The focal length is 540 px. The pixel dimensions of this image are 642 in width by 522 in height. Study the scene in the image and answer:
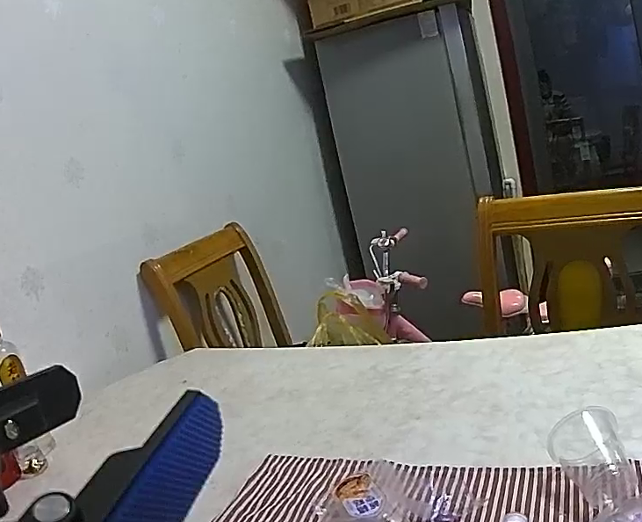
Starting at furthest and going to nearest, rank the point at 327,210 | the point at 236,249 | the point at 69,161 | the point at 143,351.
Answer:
the point at 327,210 → the point at 236,249 → the point at 143,351 → the point at 69,161

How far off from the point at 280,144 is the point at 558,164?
4.954ft

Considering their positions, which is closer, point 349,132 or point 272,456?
point 272,456

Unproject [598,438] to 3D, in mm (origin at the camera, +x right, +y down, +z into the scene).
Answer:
(265, 181, 460)

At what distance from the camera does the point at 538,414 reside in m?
0.593

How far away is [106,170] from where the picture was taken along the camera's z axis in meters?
1.140

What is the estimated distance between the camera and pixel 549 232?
3.137 feet

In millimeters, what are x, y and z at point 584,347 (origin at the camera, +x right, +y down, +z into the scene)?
(382, 132, 718)

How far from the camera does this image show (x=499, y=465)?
0.525 m

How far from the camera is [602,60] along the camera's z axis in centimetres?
227.5

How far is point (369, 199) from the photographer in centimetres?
205.0

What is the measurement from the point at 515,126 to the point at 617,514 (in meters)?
2.354

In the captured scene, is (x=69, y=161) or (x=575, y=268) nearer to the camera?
(x=575, y=268)

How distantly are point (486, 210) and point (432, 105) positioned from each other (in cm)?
94.5

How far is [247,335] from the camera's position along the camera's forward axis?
4.721 ft

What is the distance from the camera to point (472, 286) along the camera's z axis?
196.5 centimetres

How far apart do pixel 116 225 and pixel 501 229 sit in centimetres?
83.3

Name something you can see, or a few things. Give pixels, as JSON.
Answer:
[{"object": "clear plastic cup", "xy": [591, 445]}]
